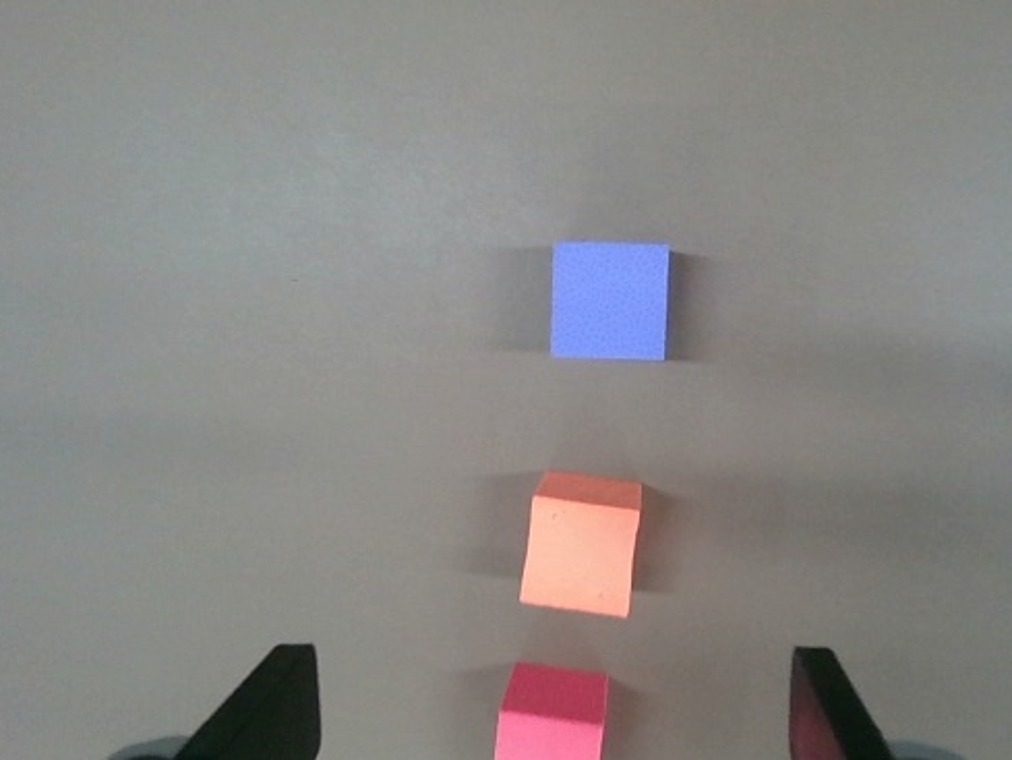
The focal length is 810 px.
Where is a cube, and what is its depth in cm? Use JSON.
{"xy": [609, 286], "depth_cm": 41.9}
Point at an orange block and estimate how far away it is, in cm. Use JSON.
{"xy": [586, 516], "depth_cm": 43.8}
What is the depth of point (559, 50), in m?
0.46
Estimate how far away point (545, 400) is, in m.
0.49
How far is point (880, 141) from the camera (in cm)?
45.9
